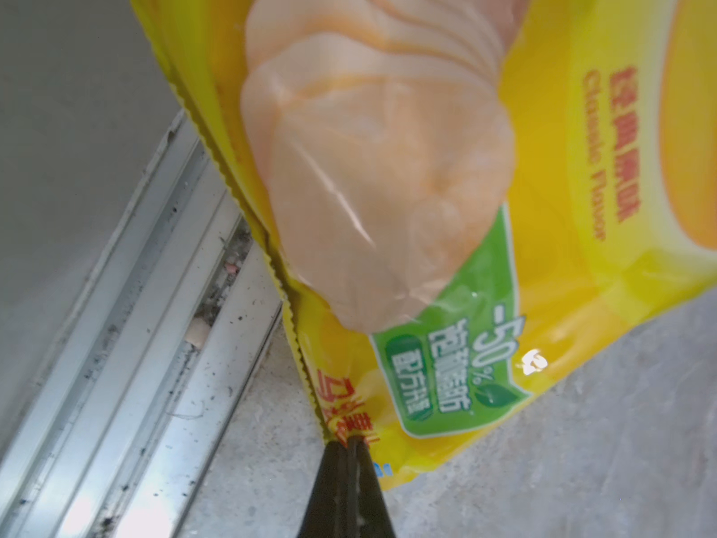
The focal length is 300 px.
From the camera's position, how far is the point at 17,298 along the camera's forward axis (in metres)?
0.10

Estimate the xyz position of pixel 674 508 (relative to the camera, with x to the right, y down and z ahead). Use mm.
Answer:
(167, 118, 159)

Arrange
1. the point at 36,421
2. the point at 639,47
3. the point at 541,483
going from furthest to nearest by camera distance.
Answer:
the point at 541,483 > the point at 36,421 > the point at 639,47

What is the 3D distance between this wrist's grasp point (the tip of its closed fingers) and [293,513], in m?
0.04

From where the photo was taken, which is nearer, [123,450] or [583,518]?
[123,450]

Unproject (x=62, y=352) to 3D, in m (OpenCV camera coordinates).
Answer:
(-0.104, 0.027, 0.103)

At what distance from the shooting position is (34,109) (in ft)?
0.31

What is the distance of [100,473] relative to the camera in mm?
103

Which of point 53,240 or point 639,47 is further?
point 53,240

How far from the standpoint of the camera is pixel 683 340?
0.542 feet

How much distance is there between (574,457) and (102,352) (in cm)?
20.8

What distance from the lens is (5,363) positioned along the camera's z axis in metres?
0.10

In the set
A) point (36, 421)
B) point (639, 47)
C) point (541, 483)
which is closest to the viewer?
point (639, 47)

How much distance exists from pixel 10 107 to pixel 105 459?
113mm

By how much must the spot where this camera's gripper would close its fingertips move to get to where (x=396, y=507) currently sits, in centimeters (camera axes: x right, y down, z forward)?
(1.7, 3.7, 2.6)

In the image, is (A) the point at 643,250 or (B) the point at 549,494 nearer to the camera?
(A) the point at 643,250

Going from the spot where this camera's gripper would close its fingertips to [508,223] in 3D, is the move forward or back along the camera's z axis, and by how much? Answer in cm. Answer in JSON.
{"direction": "back", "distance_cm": 3.5}

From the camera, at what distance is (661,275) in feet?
0.23

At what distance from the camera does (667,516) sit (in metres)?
0.16

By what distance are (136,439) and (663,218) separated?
164 mm

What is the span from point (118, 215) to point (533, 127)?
0.425ft

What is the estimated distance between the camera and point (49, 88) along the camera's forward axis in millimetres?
96

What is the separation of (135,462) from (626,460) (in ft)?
0.73

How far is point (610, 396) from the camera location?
0.15 meters

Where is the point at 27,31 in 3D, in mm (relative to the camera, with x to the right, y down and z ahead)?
(-104, -70, 94)

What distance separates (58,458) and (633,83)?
0.598ft

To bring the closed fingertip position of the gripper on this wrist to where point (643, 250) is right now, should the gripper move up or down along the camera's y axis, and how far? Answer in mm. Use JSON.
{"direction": "up", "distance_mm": 57}
